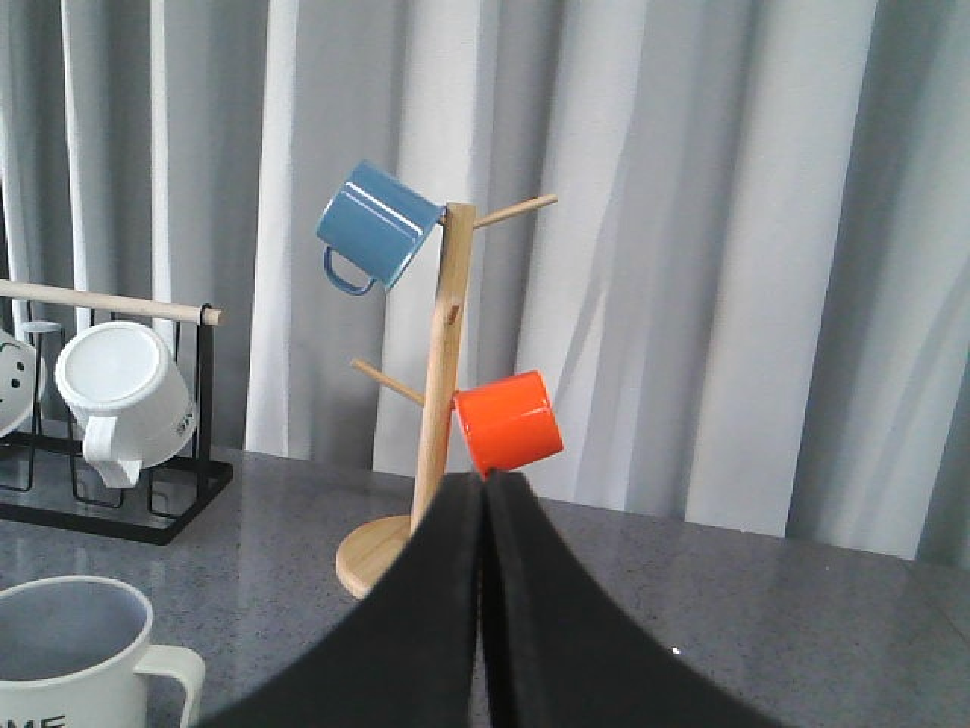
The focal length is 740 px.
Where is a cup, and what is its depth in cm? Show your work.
Position in the image: (375, 220)
Endpoints: (328, 203), (410, 261)
Size in the image = sqrt((410 - 328)^2 + (261 - 203)^2) = 100 px
Real size ≈ 6.7 cm
Distance from the camera = focal length * real size / size in the image = 740 * 6.7 / 100 = 49.6 cm
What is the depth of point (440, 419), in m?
0.561
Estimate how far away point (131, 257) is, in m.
0.767
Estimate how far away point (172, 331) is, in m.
0.647
